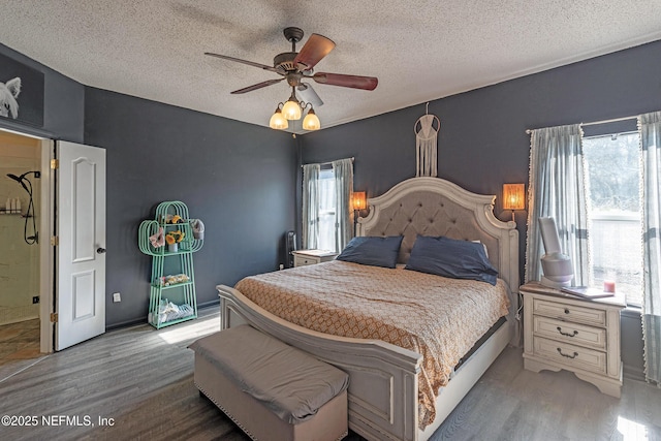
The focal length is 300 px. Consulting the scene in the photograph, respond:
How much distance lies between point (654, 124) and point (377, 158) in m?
2.75

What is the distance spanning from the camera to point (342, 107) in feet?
13.8

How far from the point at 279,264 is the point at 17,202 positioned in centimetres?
367

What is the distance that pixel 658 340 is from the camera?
2.39 metres

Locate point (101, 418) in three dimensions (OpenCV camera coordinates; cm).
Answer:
(-157, 136, 207)

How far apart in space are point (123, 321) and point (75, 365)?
0.91 m

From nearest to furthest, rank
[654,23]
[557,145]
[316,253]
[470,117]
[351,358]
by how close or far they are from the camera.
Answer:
[351,358] < [654,23] < [557,145] < [470,117] < [316,253]

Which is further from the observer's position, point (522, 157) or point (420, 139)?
point (420, 139)

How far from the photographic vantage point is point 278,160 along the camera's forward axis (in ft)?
17.3

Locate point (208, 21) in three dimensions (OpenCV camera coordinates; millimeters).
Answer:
(-903, -1470, 2234)

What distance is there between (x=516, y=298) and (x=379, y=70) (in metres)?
2.70

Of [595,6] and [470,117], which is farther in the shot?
[470,117]

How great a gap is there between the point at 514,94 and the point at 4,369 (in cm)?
555

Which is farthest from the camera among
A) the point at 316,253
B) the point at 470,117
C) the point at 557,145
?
the point at 316,253

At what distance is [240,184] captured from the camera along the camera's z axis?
15.7 feet

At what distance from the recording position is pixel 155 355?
298cm

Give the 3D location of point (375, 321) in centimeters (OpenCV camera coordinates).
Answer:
(27, 62, 184)

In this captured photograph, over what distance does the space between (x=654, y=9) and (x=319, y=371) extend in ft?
11.0

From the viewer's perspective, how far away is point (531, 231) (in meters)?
3.02

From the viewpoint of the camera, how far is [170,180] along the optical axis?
405 centimetres

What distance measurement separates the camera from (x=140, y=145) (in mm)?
3799

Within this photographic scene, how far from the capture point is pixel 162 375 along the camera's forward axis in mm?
2621
